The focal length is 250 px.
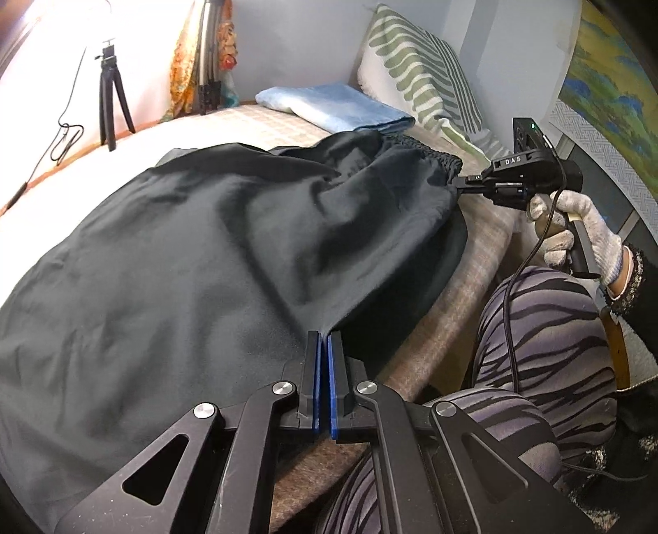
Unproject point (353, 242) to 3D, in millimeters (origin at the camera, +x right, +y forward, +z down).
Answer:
(19, 173, -22)

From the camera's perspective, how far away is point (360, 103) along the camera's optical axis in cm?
45.0

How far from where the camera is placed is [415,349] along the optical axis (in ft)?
0.496

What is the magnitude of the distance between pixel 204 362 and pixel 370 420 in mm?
84

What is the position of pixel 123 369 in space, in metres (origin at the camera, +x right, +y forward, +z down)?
(-0.108, 0.098, 0.051)

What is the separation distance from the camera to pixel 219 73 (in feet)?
1.213

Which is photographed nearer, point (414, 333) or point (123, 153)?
point (414, 333)

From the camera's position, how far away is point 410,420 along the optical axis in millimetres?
62

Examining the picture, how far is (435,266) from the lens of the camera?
18.8 cm

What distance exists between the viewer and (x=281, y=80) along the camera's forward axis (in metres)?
0.496

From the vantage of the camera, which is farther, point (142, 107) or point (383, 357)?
point (142, 107)

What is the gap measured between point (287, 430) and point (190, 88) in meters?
0.544

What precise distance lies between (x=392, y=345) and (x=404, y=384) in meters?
0.025

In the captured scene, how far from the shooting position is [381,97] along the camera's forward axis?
0.567 metres

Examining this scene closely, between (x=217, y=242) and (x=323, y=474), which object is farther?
(x=217, y=242)

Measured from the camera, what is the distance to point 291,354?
0.120 m

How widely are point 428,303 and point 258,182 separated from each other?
166 mm

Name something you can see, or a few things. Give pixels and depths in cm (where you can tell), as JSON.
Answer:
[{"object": "pillow", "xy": [415, 78], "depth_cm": 52.2}, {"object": "small tripod", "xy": [107, 95]}, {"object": "black pants", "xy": [206, 255], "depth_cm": 15.1}, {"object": "folded towel", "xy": [337, 105], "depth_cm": 42.5}, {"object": "bed", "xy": [485, 230], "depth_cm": 26.0}]
